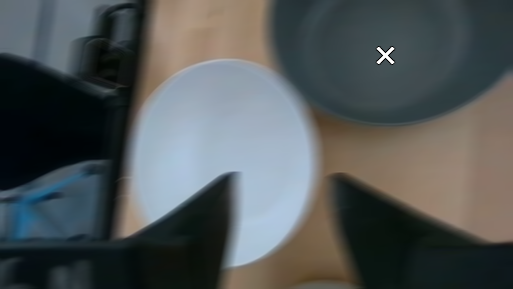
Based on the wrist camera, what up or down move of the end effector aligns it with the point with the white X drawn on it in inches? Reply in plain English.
The point with the white X drawn on it is 2.0 in up.
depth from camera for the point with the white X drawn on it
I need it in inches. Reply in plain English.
Maybe 8.6 in.
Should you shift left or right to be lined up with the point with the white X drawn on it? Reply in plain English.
I'd say right.
